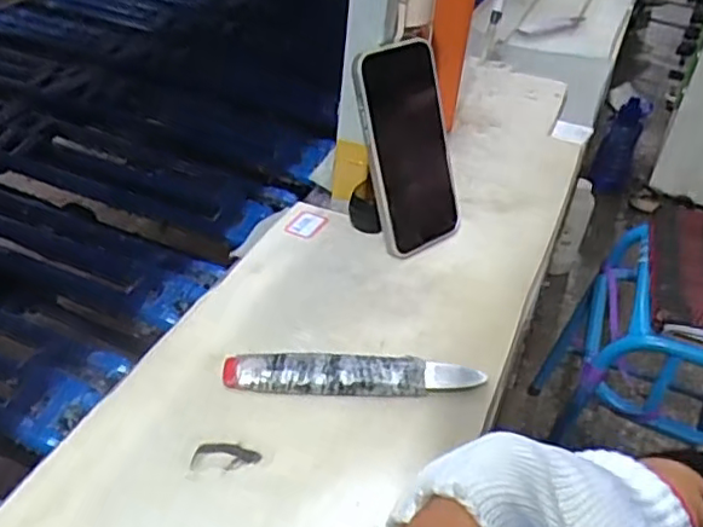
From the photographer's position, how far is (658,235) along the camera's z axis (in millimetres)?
1010

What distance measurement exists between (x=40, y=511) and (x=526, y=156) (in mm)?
550

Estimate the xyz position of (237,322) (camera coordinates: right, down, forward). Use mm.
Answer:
(-79, 41, 498)

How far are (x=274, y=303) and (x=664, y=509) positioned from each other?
0.313 meters

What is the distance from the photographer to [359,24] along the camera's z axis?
1.773 feet

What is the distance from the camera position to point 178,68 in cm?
100.3

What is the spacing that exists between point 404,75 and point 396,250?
13.5cm

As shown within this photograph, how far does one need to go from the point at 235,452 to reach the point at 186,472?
0.029 meters

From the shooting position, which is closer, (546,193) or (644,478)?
(644,478)

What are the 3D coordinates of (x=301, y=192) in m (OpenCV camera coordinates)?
(-0.054, -0.077, 0.783)

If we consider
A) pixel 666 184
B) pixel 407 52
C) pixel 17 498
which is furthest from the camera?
pixel 666 184

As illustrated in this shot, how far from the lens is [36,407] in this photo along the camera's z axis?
51.2 cm

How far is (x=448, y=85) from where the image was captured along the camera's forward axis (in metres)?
0.770

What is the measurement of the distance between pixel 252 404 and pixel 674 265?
73.9 centimetres

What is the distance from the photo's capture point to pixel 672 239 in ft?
3.315

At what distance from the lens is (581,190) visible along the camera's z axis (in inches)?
63.76

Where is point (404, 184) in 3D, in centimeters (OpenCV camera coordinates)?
(4.2, -6.3, 56.5)

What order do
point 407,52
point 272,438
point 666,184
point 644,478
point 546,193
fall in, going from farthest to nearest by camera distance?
1. point 666,184
2. point 546,193
3. point 407,52
4. point 272,438
5. point 644,478

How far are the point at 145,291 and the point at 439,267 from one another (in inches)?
10.06

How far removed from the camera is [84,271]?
634 mm

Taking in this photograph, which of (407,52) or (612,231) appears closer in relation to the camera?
(407,52)

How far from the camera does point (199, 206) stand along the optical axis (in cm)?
73.5

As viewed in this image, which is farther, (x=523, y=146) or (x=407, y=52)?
(x=523, y=146)
